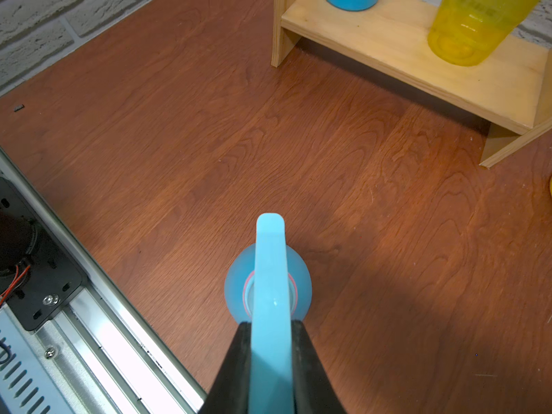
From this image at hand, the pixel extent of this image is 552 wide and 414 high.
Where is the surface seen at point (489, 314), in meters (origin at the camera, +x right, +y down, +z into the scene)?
(0.252, 0.119, 0.280)

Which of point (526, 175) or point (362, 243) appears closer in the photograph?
point (362, 243)

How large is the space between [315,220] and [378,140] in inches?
6.43

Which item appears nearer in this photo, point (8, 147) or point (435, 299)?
point (435, 299)

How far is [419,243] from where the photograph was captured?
12.10 inches

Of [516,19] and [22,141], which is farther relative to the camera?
[22,141]

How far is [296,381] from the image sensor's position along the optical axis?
0.07 metres

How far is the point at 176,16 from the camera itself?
443mm

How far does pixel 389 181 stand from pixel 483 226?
132mm

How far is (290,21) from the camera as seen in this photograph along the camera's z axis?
1.081 ft

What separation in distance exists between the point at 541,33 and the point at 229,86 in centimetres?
57.1

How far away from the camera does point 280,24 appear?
1.114ft

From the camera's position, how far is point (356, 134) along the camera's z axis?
362 millimetres

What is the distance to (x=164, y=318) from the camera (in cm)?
26.7

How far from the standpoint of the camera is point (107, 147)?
1.114 ft

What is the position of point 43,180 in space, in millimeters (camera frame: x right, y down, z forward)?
(-326, -35, 320)

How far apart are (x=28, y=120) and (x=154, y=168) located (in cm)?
22.5

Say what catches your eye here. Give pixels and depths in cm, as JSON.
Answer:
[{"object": "blue-pink teardrop bottle", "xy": [270, 258], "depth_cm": 10.0}]
